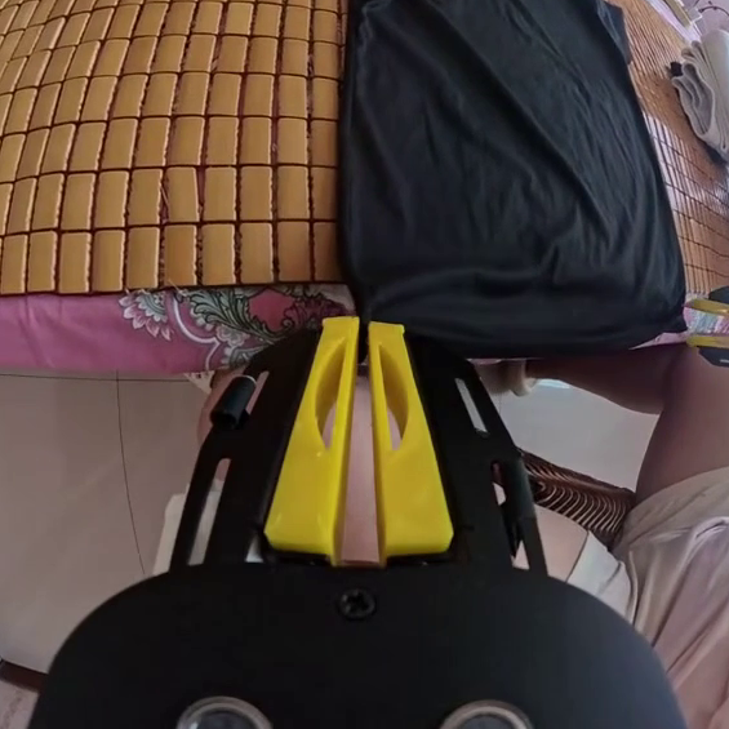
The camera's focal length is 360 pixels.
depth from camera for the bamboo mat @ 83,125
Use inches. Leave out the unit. 7.2
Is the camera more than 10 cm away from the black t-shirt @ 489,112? yes
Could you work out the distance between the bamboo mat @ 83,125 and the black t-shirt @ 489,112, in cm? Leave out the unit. 35.6
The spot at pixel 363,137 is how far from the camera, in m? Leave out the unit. 0.245
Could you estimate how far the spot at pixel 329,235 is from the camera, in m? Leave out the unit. 0.244
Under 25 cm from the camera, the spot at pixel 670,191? no
